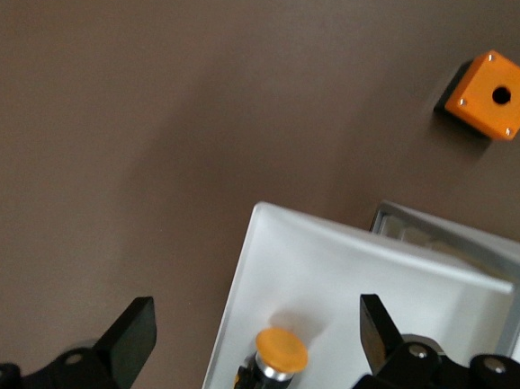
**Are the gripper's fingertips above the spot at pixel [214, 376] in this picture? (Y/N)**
Y.

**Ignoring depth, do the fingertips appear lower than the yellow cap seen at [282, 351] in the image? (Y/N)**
N.

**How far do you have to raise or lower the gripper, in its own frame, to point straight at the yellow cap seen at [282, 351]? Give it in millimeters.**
Move 75 millimeters down.

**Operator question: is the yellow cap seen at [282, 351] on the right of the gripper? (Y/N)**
Y.

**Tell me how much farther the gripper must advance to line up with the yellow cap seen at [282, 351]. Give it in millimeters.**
I'd say 73 millimeters.

